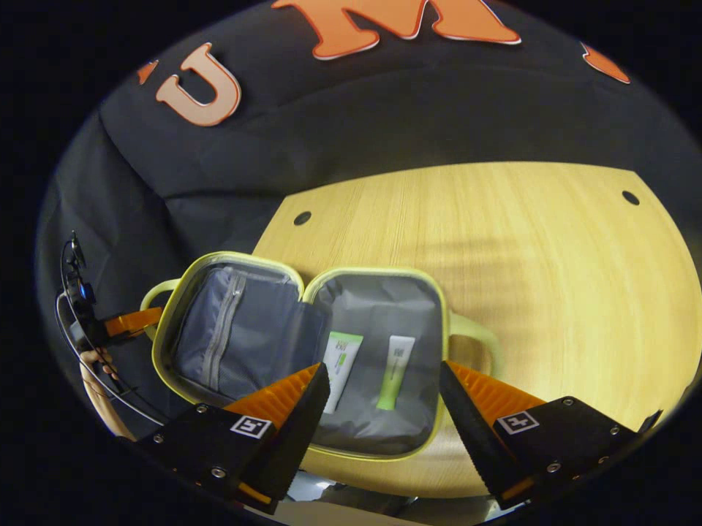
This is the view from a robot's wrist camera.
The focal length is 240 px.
further back: the spot at (417, 305) or the spot at (294, 400): spot at (417, 305)
camera-nearest of the spot at (263, 414) and the suitcase @ (303, 351): spot at (263, 414)
range to the spot at (529, 415) (mm): 51
the table @ (567, 292) distance from viewpoint (mm): 259
range to the spot at (439, 276) (mm): 384
farther of the spot at (213, 181) and the spot at (524, 266): spot at (213, 181)
the table @ (567, 292) → the suitcase @ (303, 351) length (mm): 441
